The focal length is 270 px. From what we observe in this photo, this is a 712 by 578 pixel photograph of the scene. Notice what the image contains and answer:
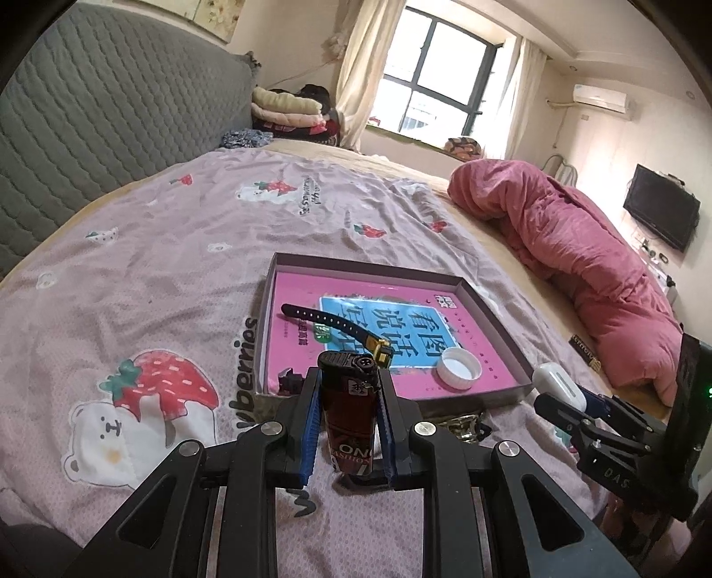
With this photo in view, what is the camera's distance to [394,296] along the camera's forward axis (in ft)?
1.285

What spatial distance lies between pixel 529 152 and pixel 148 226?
12.051 ft

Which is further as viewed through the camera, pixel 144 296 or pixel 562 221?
pixel 562 221

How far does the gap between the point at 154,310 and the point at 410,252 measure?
46.3 centimetres

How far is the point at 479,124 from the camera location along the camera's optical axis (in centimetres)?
276.6

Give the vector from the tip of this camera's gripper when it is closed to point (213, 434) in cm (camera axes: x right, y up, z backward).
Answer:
(-10.0, -6.0, -3.6)

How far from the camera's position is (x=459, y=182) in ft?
3.398

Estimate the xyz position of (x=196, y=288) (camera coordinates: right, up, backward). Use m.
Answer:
(-0.183, 0.019, -0.289)

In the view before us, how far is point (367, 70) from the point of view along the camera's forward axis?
1861 mm

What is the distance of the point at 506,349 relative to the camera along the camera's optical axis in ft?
1.056

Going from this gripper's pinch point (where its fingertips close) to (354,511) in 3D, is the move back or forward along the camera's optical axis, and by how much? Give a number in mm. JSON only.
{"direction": "forward", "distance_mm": 30}

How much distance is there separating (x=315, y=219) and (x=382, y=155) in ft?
8.528

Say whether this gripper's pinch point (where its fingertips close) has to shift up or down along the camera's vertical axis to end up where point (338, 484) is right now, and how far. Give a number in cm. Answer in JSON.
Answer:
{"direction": "down", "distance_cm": 10.1}

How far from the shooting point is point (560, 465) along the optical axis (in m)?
0.208

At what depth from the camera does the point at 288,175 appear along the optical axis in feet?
2.386

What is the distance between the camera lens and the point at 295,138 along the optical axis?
1.618 metres

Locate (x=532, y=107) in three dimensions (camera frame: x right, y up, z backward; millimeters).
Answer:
(2137, 2328, -2063)

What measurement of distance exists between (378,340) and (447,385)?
3.69 inches

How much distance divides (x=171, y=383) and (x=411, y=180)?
107.5 cm

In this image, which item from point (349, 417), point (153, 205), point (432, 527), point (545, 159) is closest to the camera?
point (432, 527)

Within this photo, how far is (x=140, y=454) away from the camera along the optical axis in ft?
0.443

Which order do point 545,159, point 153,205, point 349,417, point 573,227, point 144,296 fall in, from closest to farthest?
point 349,417 → point 144,296 → point 153,205 → point 573,227 → point 545,159

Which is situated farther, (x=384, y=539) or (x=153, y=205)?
(x=153, y=205)

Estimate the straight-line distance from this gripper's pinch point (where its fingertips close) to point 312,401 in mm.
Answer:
40

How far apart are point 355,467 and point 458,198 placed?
46.94 inches

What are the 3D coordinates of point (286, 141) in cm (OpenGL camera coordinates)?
(-39.7, 100.4, -144.0)

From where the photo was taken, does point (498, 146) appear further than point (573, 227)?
Yes
